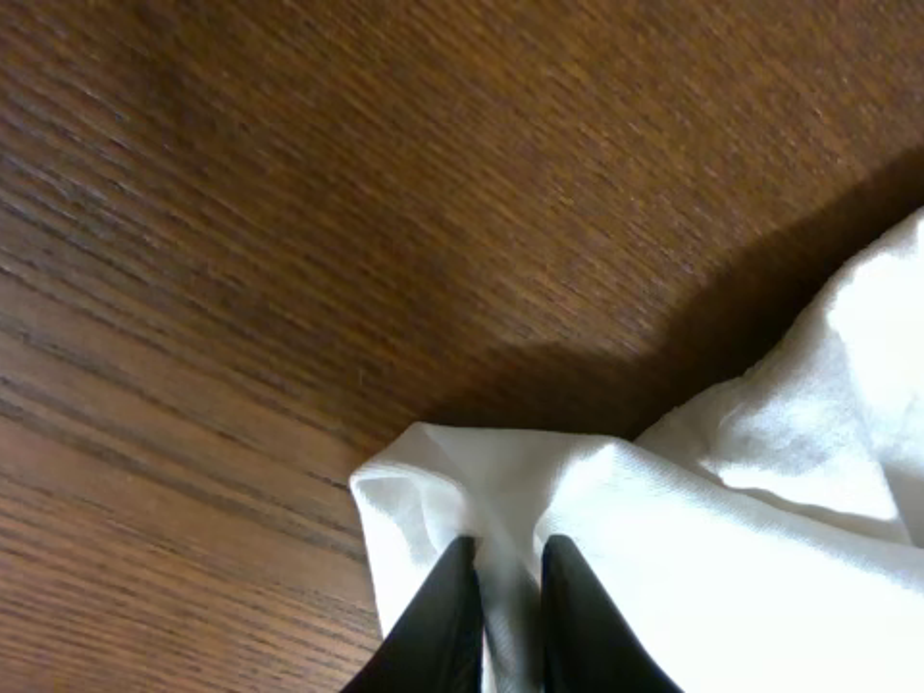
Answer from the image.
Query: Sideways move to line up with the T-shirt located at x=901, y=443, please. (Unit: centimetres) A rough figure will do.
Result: Close to 8 centimetres right.
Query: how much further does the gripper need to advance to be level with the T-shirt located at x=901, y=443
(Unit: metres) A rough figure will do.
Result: 0.04 metres more.
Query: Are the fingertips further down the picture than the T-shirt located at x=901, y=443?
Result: Yes.
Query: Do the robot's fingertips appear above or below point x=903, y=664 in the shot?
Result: In the shot, the robot's fingertips are above point x=903, y=664.
